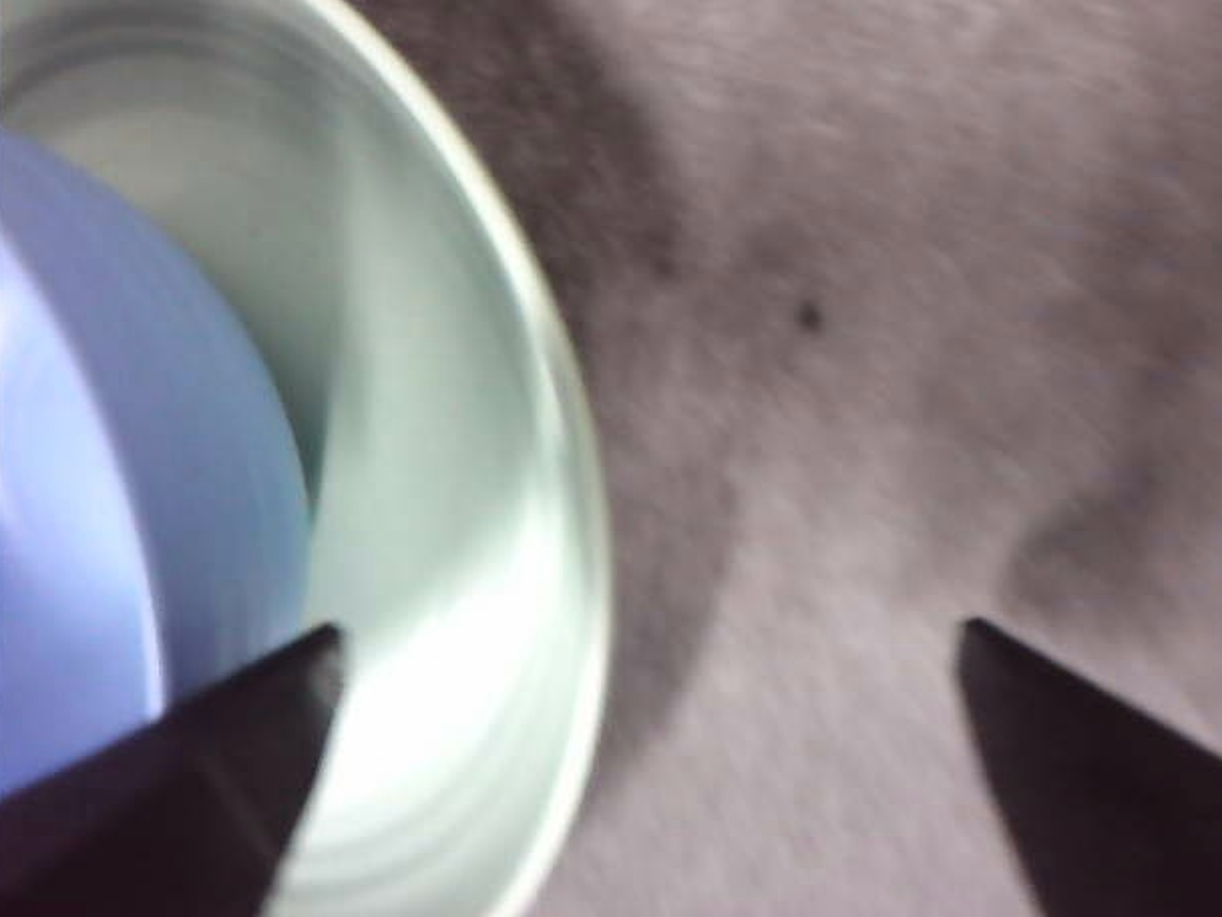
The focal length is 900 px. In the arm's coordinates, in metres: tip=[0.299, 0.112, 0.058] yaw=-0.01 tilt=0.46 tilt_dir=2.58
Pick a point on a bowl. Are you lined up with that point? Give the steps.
Bowl: pixel (206, 81)
Going straight down, the gripper lands at: (716, 594)
Gap right in the image: about -0.094 m
Gap up in the image: about 0.085 m
Image right, in the arm's axes = (cos(yaw), sin(yaw)) = (cos(-0.01), sin(-0.01)) = (1.000, -0.010)
Image up, in the arm's axes = (-sin(yaw), cos(yaw)) = (0.010, 1.000)
Move = gap right * image right + gap up * image up = -0.094 * (1.000, -0.010) + 0.085 * (0.010, 1.000) = (-0.093, 0.086) m
Target = tip + move = (0.299, 0.112) + (-0.093, 0.086) = (0.206, 0.198) m
Distance to move = sqrt((-0.093)^2 + 0.086^2) = 0.127 m
Lined up (within 0.02 m)? 0.127 >= 0.02, so no
